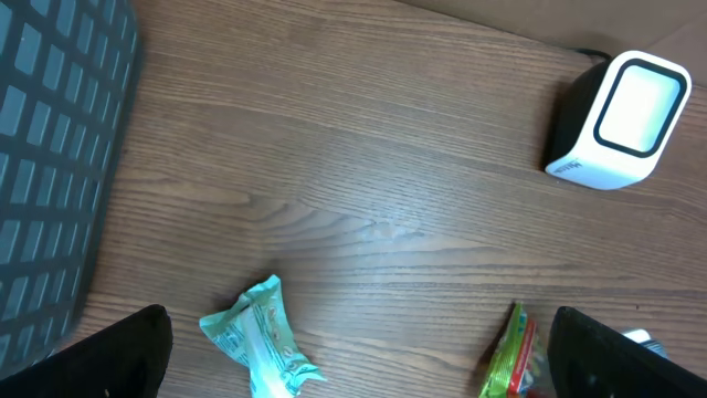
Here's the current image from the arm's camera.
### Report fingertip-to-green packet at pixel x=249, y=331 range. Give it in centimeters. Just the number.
24.9

